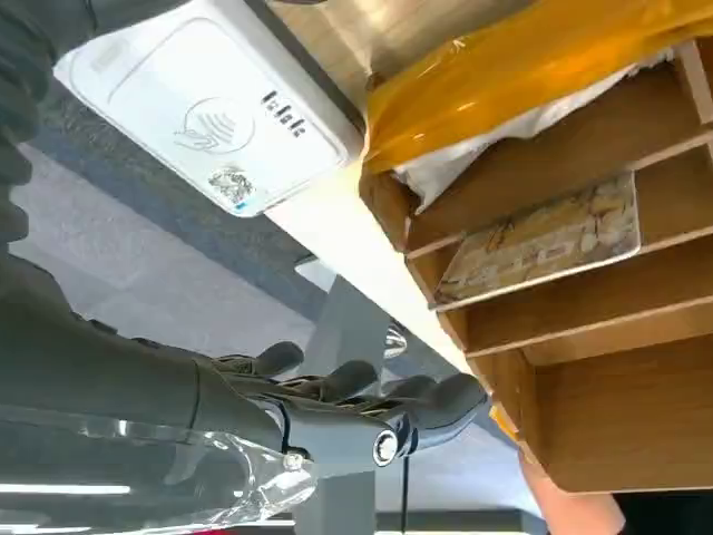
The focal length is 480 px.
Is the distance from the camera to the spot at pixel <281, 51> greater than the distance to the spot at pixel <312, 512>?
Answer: no
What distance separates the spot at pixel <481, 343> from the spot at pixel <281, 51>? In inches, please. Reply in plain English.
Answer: My estimate is 5.4 in.
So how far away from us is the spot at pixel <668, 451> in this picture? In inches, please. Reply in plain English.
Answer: 7.7 in.
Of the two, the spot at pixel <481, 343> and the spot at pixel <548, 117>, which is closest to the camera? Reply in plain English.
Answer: Closer: the spot at pixel <548, 117>
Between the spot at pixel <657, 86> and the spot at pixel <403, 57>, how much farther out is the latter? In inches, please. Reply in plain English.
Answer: Approximately 2.4 in.
